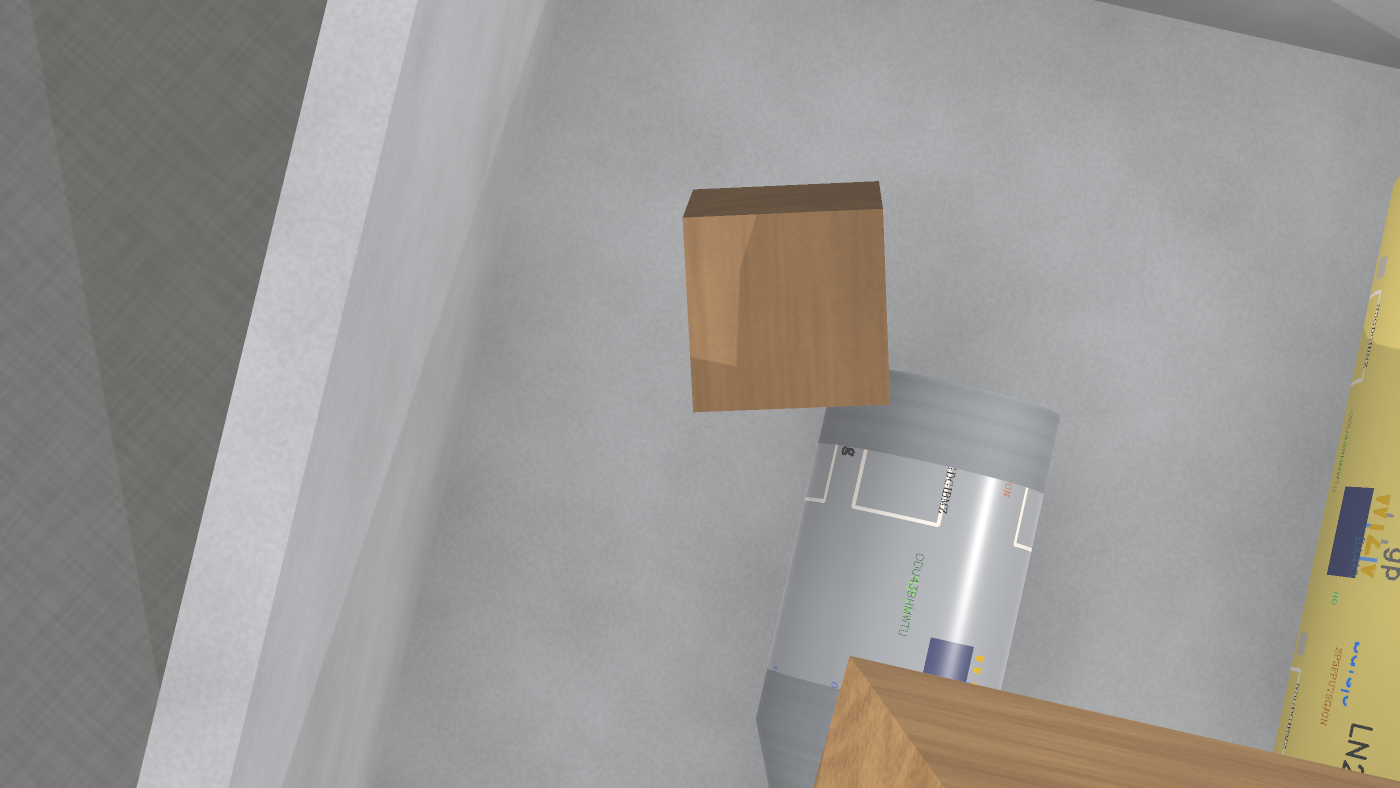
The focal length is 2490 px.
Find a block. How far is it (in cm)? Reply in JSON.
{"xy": [786, 297], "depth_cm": 41.9}
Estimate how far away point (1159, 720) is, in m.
0.48
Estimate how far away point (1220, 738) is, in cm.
48.4
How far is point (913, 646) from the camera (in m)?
0.44
